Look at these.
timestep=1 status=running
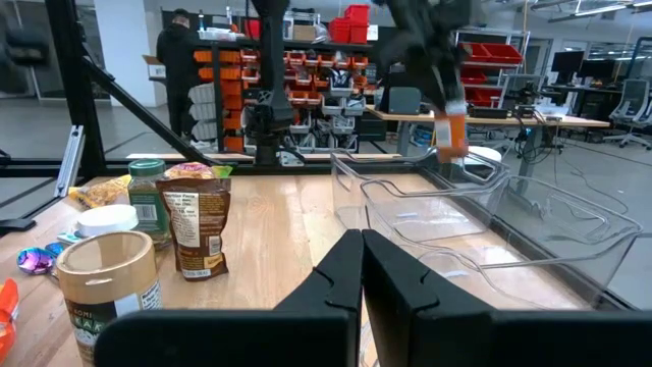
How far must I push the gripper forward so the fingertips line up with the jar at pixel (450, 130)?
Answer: roughly 37.7 cm
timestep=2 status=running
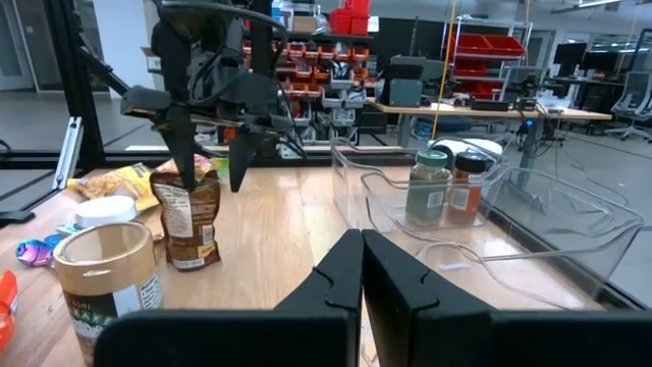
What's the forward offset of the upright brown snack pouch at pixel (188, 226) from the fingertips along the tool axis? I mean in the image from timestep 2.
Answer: roughly 22.1 cm
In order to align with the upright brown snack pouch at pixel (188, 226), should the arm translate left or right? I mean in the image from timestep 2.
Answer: left
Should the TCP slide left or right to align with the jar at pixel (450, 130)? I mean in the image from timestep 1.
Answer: right
